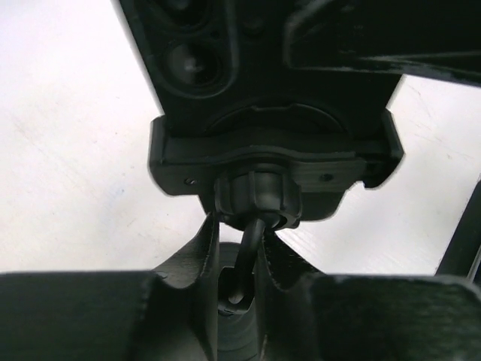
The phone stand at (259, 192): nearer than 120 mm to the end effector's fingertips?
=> yes
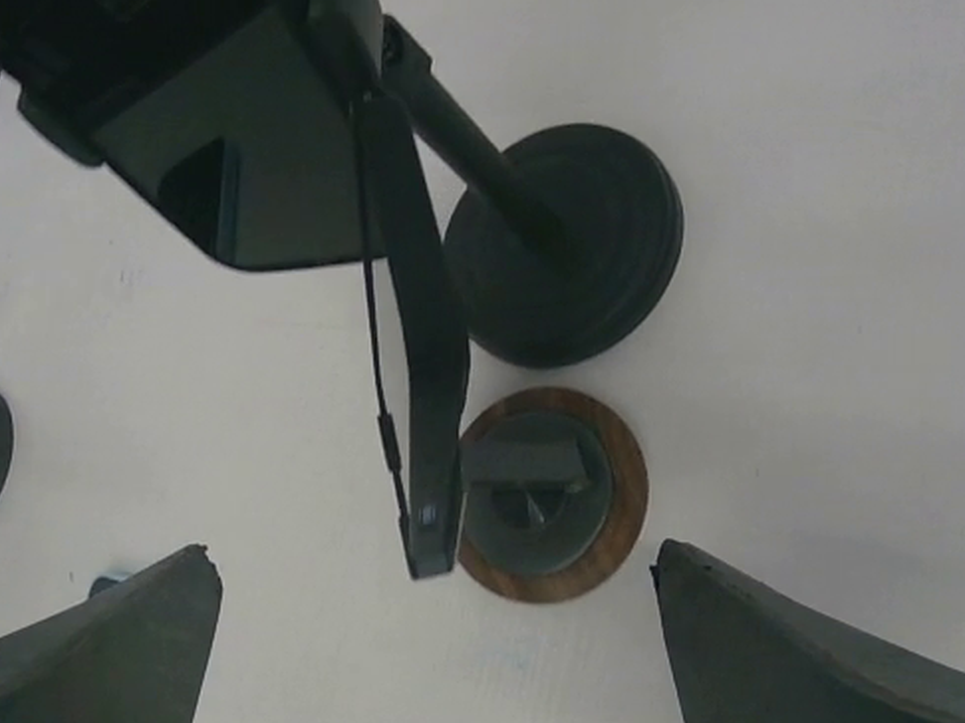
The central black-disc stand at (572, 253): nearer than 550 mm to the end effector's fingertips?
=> yes
